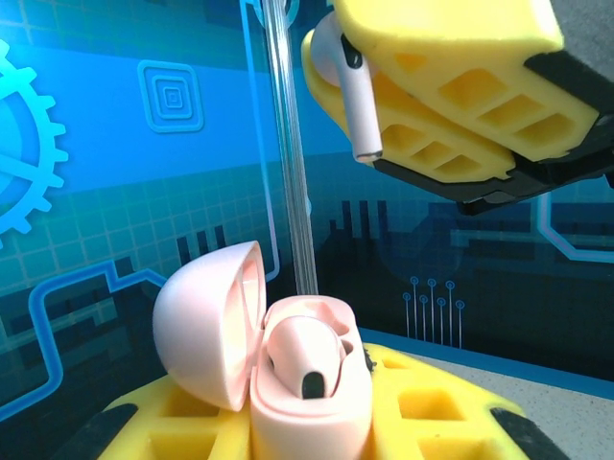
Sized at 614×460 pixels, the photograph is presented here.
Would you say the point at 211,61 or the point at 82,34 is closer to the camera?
the point at 82,34

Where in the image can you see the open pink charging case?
[289,411]

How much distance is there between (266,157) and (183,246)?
0.921 feet

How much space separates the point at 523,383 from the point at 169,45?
2.713ft

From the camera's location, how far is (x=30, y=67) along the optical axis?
475mm

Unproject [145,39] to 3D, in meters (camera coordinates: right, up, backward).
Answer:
(-0.260, 0.306, -0.596)

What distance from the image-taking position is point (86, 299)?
538 millimetres

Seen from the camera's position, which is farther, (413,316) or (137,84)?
(413,316)

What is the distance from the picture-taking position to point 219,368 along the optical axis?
0.07 m

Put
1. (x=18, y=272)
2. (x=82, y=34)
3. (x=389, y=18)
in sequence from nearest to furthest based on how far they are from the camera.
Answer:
(x=389, y=18)
(x=18, y=272)
(x=82, y=34)

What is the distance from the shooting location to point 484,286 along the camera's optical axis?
27.54 inches

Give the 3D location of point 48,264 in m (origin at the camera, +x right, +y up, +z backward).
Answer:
(-0.349, -0.048, -0.499)

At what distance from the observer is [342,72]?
7.1 centimetres

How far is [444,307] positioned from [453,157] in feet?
2.37

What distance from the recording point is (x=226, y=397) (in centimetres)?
6.9

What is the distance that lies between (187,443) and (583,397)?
2.342 feet

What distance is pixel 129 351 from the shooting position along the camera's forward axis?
0.59 m

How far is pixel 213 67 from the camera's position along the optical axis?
704 mm
